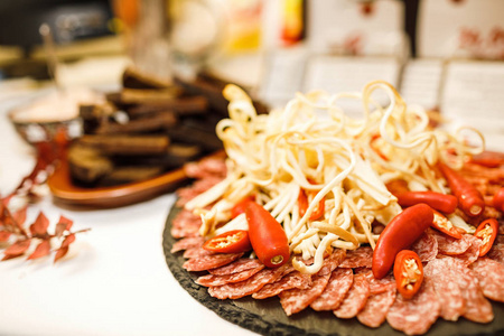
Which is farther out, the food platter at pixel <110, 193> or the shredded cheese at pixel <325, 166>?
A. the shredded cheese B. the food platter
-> B
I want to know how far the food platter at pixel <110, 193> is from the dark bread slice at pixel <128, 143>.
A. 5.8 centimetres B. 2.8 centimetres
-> A
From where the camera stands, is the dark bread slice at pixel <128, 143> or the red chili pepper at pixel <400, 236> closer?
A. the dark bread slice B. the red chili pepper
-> B
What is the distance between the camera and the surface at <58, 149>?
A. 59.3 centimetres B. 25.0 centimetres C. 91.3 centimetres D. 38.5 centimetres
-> A
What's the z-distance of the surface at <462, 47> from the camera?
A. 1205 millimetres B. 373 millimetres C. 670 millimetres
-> C
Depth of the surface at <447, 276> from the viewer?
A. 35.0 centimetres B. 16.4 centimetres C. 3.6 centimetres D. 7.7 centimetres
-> A
